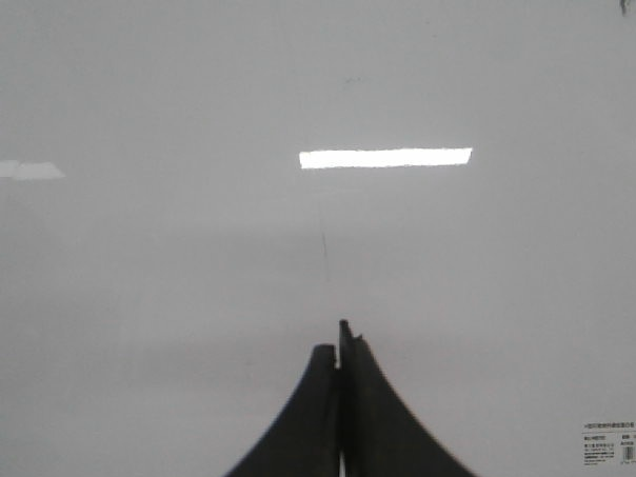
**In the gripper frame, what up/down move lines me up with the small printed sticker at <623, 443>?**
Down 6.3 inches

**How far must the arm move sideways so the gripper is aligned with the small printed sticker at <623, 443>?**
Right 6.9 inches

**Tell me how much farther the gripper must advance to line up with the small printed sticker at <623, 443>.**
Roughly 6.4 inches

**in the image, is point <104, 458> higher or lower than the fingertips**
Lower

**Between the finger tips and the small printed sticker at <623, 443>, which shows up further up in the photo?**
The finger tips

